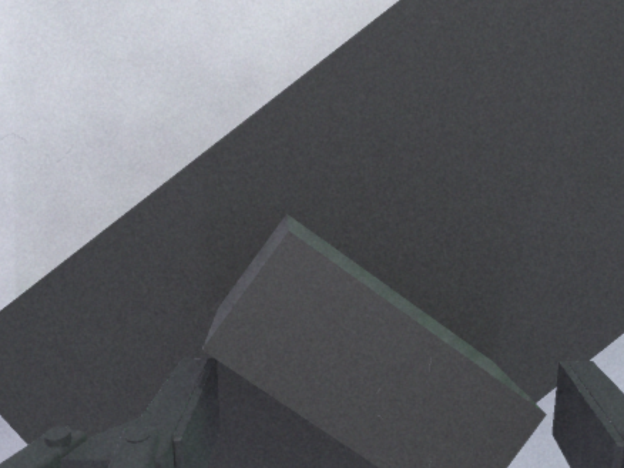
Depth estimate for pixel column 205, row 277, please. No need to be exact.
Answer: 6 in.
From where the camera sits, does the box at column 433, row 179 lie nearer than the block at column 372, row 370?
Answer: No.
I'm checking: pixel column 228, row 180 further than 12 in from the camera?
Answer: No.
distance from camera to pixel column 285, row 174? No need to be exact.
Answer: 6 in.
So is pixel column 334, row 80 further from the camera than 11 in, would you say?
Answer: No.
